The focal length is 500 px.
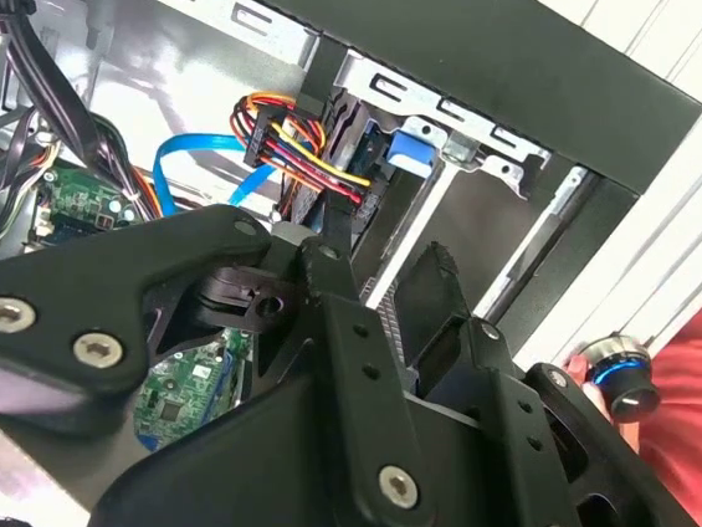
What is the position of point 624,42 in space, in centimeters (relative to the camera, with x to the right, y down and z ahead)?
(18.3, -14.8, 33.0)

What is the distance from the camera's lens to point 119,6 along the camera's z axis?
0.947 feet

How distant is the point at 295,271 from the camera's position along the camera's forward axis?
0.117 m

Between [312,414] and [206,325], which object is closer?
[312,414]

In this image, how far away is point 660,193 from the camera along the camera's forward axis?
1.265 ft

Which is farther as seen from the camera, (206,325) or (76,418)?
(206,325)

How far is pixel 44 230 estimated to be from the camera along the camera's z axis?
1.030ft

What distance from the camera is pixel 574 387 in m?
0.115

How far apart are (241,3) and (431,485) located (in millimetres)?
141

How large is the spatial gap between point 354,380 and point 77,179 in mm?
313

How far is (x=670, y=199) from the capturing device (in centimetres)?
38.9

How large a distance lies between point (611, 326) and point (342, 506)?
46.1cm

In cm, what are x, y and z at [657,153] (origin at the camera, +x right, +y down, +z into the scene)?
(11.1, -4.0, 17.8)

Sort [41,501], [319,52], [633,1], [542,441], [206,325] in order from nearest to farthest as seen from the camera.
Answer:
[41,501] < [542,441] < [206,325] < [319,52] < [633,1]

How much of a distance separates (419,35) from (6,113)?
0.207 meters

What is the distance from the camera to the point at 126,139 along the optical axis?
12.91 inches

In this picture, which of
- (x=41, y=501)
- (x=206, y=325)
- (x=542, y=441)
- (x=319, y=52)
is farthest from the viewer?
(x=319, y=52)

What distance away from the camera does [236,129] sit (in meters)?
0.196

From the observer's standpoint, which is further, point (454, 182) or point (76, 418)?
point (454, 182)

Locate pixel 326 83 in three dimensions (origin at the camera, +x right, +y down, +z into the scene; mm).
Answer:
(-8, -58, 160)

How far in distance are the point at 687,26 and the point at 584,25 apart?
7.2 cm

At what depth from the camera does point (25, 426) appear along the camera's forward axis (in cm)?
6.2

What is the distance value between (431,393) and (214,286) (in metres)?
0.056
